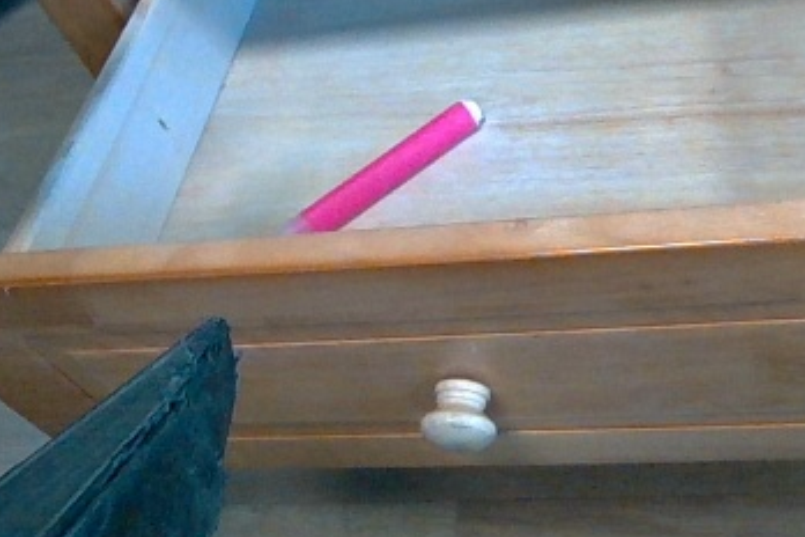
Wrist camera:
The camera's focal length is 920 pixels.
Operator: How wide does the hand have to open to take the knob near <459, 427>? Round it.
Robot: about 0.02 m
Operator: What's the camera depth reading for the knob near <459, 427>? Round it.
Robot: about 0.29 m
